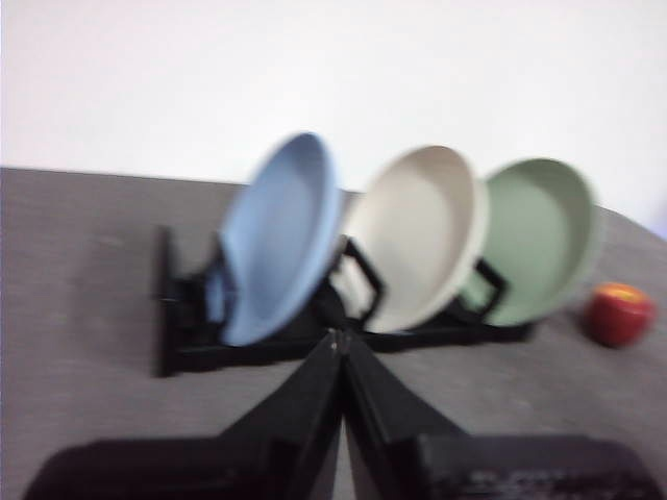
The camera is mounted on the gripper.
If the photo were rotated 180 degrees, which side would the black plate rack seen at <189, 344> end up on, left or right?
Right.
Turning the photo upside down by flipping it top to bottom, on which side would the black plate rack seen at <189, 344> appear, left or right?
Left.
